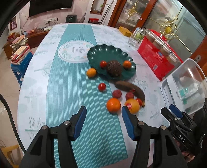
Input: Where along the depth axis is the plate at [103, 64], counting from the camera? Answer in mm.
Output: The camera is 316 millimetres from the plate at [103, 64].
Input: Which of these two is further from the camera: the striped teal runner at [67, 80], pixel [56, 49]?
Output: It would be pixel [56, 49].
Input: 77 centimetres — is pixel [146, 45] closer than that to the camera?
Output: yes
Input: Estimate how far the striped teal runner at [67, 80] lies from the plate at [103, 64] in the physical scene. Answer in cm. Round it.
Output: About 15 centimetres apart.
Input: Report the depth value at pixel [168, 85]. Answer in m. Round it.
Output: 0.35 metres.
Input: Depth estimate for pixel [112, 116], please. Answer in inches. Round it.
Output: Roughly 10 inches from the viewpoint.
